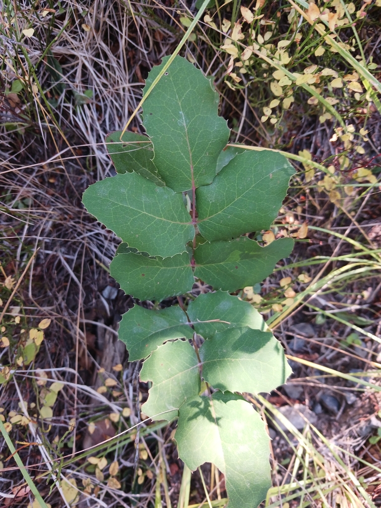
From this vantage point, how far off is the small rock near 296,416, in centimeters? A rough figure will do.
around 26 centimeters
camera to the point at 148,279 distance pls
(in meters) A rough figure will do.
around 0.18 meters
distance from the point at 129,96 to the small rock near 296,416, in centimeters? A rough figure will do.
around 20 centimeters
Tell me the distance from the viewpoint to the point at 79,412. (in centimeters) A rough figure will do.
around 24 centimeters
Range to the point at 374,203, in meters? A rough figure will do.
around 0.24 meters
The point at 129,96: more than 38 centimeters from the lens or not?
no
